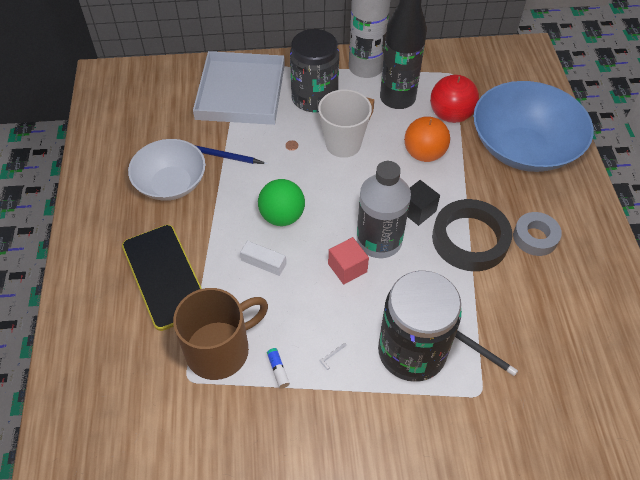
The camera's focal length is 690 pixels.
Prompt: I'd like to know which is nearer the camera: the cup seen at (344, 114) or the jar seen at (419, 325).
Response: the jar

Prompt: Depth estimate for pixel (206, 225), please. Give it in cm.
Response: 99.5 cm

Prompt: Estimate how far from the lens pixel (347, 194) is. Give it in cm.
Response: 102.7 cm

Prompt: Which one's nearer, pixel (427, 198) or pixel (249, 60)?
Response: pixel (427, 198)

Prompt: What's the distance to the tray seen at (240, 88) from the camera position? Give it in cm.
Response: 115.0 cm

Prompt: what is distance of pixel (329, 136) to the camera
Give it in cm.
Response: 103.2 cm

